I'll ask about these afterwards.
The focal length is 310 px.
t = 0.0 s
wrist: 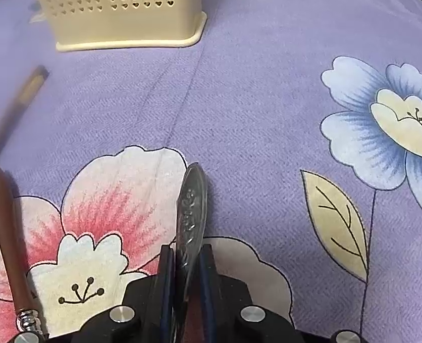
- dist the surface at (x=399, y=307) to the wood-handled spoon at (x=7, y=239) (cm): 19
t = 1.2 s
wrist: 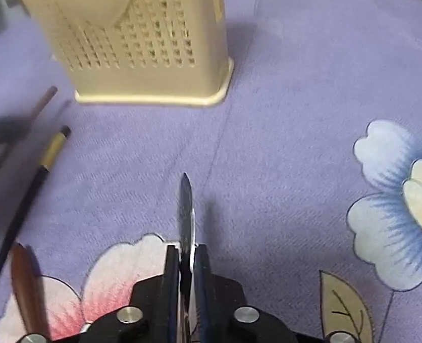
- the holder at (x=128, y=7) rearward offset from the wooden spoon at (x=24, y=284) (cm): 2
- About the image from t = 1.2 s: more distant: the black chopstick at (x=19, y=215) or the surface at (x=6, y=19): surface at (x=6, y=19)
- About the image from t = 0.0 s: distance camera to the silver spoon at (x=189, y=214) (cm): 13
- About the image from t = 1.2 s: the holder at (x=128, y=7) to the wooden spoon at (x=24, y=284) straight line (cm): 17
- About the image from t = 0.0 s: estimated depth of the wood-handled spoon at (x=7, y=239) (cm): 13
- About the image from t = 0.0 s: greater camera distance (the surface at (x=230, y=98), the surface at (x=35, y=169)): surface at (x=230, y=98)
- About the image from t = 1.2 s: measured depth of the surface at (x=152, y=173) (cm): 19
